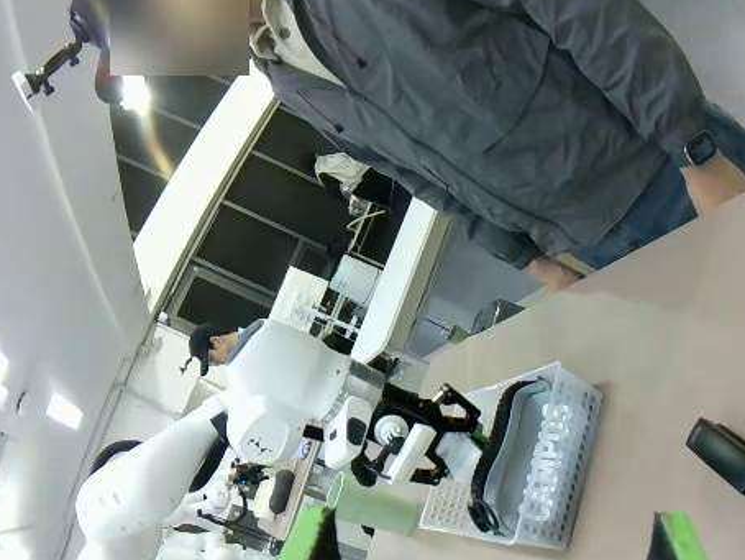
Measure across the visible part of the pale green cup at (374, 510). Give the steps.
Actual size ≈ 16.7 cm
Edge pixels: (328, 489), (413, 528)
Size in pixels = √((413 - 328)² + (528 - 489)²) = 94 px
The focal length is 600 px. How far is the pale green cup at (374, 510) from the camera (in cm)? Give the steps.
Distance from the camera = focal length · actual size / size in pixels = 600 · 16.7 / 94 = 106.6 cm
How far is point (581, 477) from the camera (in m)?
0.657
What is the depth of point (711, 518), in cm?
46.1
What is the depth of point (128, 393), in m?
4.747
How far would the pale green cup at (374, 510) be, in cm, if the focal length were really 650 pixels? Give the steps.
Distance from the camera = focal length · actual size / size in pixels = 650 · 16.7 / 94 = 115.5 cm
